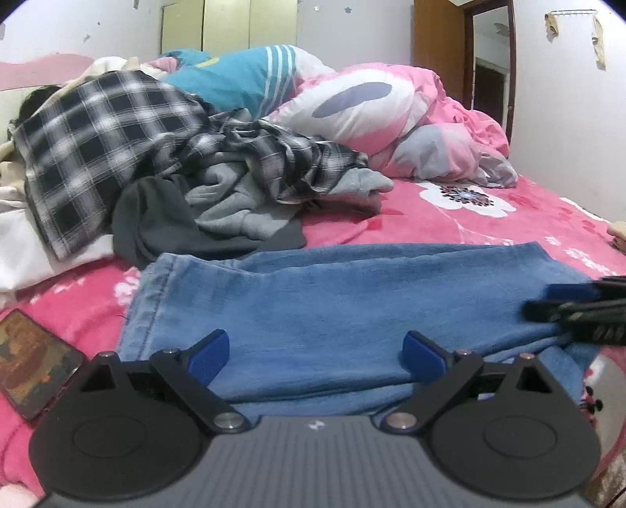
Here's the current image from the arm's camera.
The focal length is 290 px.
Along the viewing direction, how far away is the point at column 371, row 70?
That's 60.5 cm.
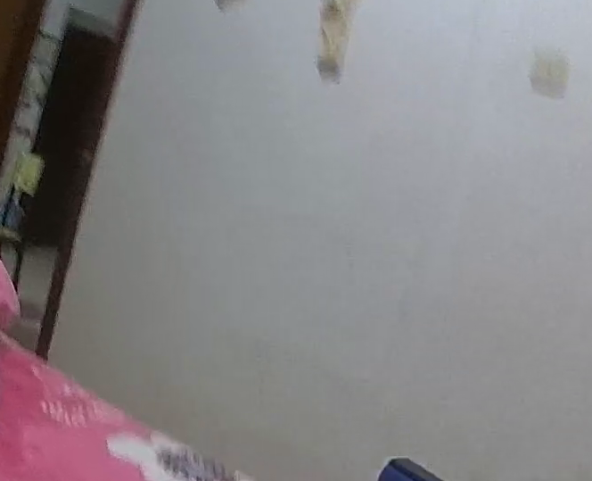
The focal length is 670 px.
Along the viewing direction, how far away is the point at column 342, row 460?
That's 154.6 cm.
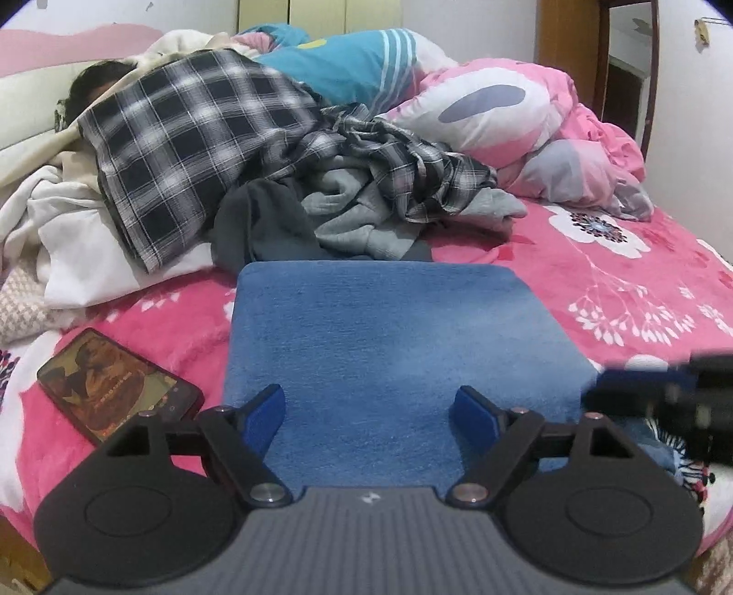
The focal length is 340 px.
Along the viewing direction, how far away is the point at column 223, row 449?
That's 7.3 cm.
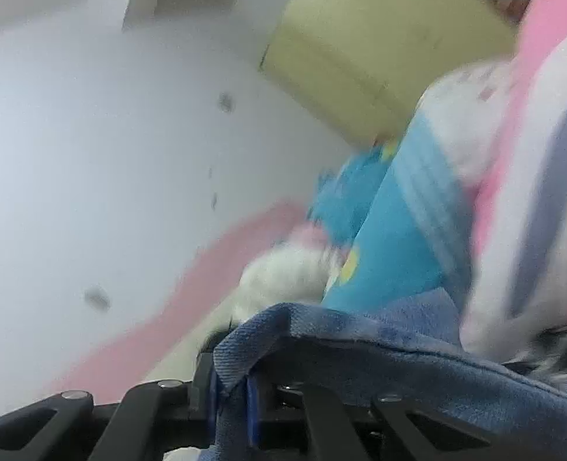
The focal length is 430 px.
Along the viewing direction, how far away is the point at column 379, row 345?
That's 11.4 cm.
